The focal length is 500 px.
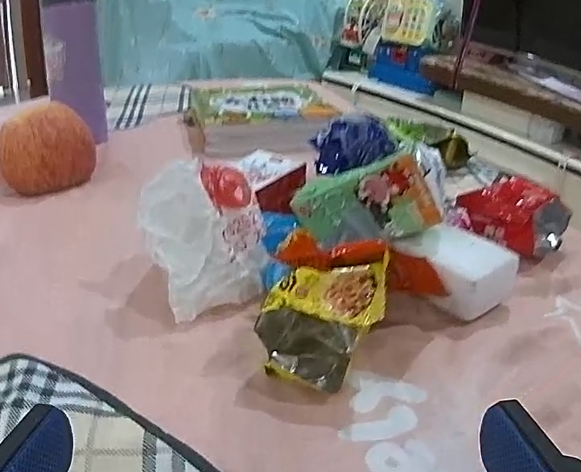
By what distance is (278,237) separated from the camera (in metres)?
0.30

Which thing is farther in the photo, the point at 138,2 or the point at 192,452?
the point at 138,2

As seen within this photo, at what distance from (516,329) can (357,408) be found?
0.12 meters

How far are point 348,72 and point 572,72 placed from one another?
856mm

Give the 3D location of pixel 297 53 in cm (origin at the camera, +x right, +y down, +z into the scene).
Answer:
(2.9, -68.8, 179.1)

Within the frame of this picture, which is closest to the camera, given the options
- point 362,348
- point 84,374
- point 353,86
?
point 84,374

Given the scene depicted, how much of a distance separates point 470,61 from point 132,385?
154.0 centimetres

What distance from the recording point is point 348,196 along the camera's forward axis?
0.30 metres

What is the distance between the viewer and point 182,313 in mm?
260

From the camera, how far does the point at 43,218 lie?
364 millimetres

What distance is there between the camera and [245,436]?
198 millimetres

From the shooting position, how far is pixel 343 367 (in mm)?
217

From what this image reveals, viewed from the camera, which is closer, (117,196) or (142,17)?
(117,196)

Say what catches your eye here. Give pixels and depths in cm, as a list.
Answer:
- white plastic bag (200, 233): 26.4 cm
- white foam block (467, 273): 26.2 cm
- apple (47, 148): 39.1 cm

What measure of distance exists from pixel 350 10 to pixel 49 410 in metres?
1.90

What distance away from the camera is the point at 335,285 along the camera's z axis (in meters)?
0.23

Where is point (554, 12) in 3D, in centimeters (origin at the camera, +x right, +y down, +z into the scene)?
(78.2, -66.7, 121.3)

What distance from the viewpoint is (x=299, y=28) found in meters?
1.76
